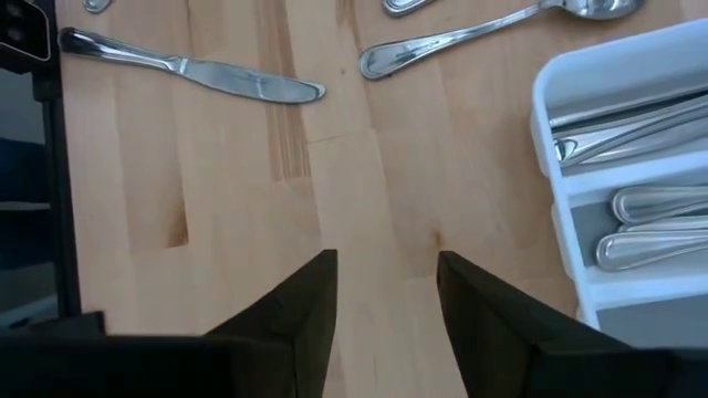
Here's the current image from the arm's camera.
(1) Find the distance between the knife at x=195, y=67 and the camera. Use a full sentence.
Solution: The range from the camera to the knife at x=195, y=67 is 25.2 centimeters.
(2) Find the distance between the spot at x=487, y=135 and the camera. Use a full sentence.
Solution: The range from the camera to the spot at x=487, y=135 is 21.9 centimeters.
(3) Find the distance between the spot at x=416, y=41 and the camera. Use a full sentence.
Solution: The range from the camera to the spot at x=416, y=41 is 22.9 centimeters.
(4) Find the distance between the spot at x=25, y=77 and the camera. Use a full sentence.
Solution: The range from the camera to the spot at x=25, y=77 is 26.9 centimeters.
